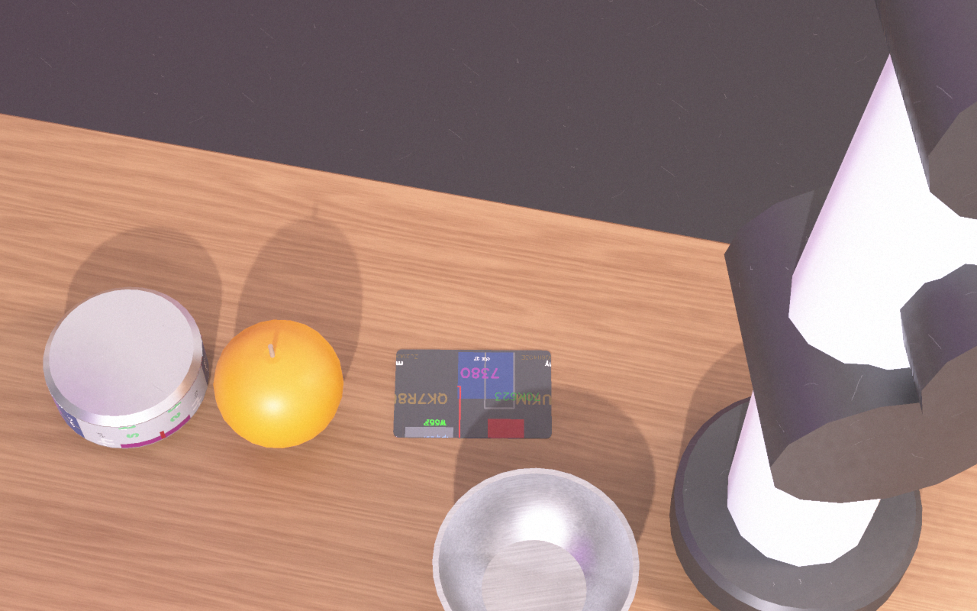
The camera is separated from the card seen at (x=472, y=394) by 967 mm.
From the lens, the can seen at (x=127, y=367) is about 937 mm away.
Between the surface at (x=974, y=225) and the surface at (x=773, y=497), the object deeper in the scene is the surface at (x=773, y=497).
The vector from the can seen at (x=127, y=367) to the surface at (x=974, y=225) has a length of 490 mm.
